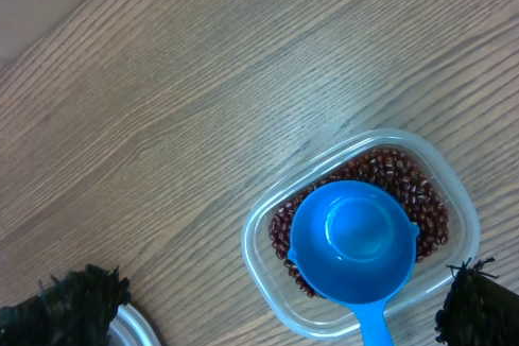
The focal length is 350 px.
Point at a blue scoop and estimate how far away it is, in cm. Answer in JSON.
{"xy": [353, 229], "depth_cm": 27.2}
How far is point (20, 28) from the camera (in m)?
0.352
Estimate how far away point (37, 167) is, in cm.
37.8
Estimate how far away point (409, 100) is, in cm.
30.1
